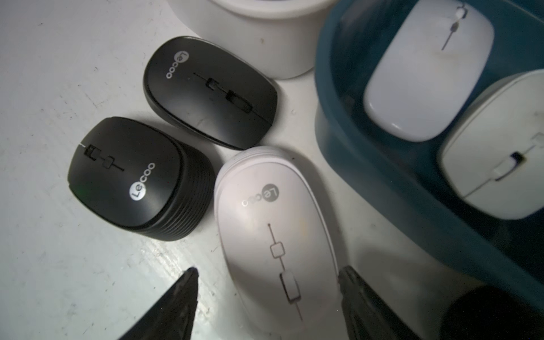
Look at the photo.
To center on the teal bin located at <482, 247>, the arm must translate right.
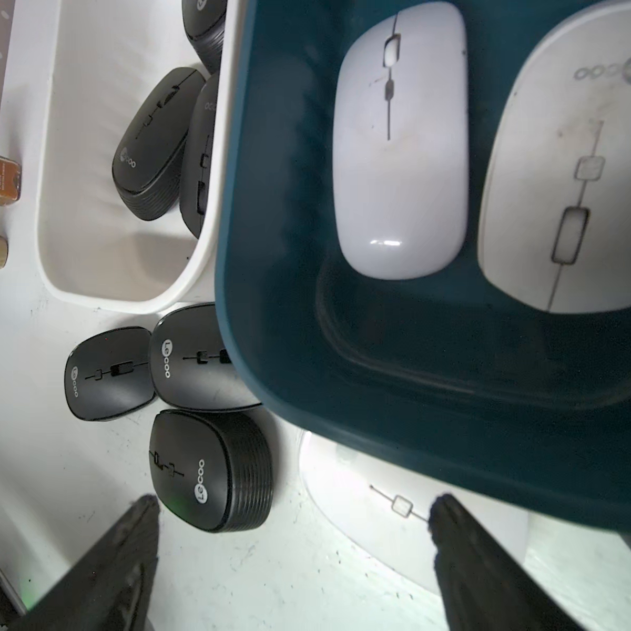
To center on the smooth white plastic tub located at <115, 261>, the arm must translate left.
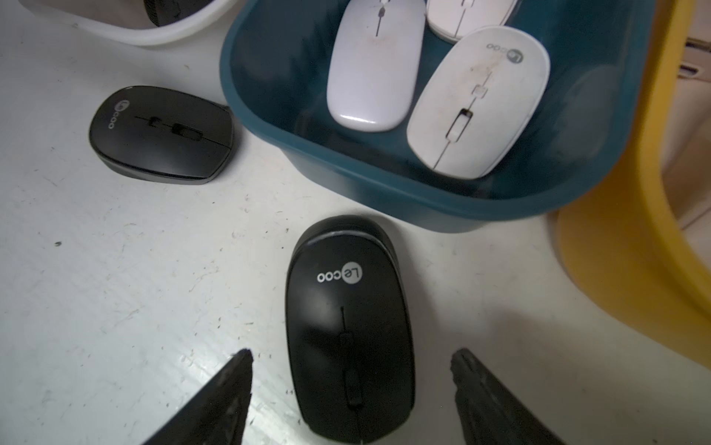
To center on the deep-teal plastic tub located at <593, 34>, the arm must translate right.
